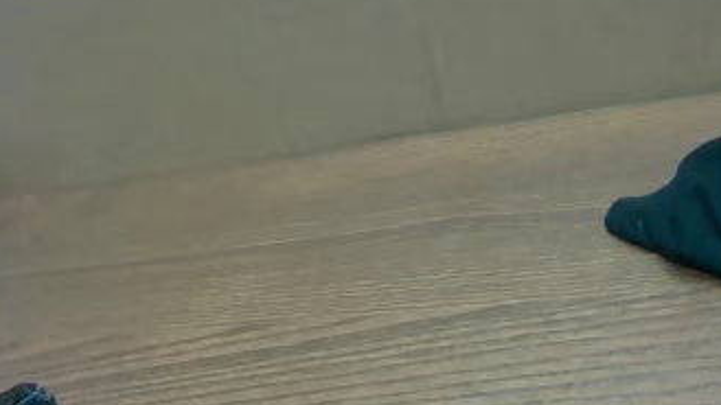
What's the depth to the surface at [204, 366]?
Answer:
Judging by eye, the surface at [204, 366] is 43.1 centimetres from the camera.
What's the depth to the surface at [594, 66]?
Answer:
Judging by eye, the surface at [594, 66] is 58.9 centimetres from the camera.
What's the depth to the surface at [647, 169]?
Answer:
Judging by eye, the surface at [647, 169] is 49.4 centimetres from the camera.
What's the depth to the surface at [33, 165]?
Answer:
Judging by eye, the surface at [33, 165] is 75.5 centimetres from the camera.
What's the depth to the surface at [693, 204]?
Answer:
Judging by eye, the surface at [693, 204] is 39.7 centimetres from the camera.
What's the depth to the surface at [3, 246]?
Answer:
Judging by eye, the surface at [3, 246] is 66.8 centimetres from the camera.
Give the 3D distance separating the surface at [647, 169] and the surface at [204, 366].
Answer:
distance from the surface at [647, 169] to the surface at [204, 366] is roughly 32.5 centimetres
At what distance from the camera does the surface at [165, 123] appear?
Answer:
Measured from the camera, the surface at [165, 123] is 69.7 centimetres away.
